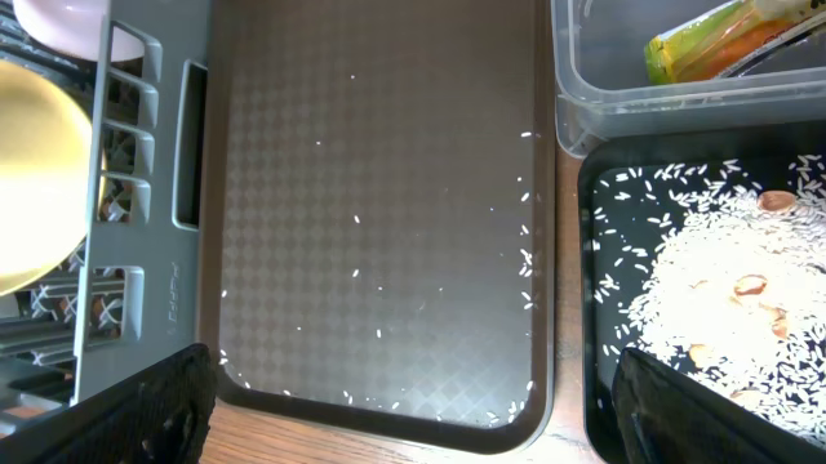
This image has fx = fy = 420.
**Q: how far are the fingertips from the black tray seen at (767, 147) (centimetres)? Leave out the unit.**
26.5

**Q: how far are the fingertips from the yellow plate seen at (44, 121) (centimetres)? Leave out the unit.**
39.0

